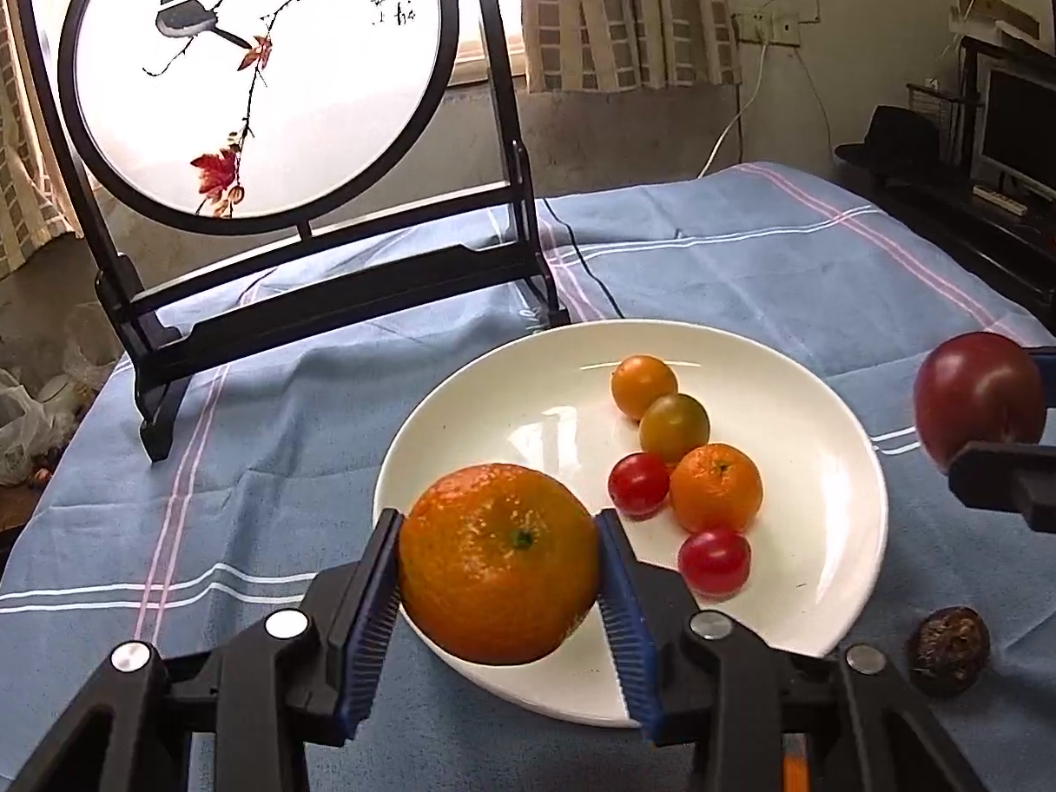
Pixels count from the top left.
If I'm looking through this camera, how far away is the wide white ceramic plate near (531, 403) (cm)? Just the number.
33.0
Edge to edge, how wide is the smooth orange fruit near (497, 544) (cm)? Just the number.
3.9
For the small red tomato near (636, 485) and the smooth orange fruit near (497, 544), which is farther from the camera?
small red tomato
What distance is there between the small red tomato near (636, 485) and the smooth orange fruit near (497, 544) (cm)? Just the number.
16.5
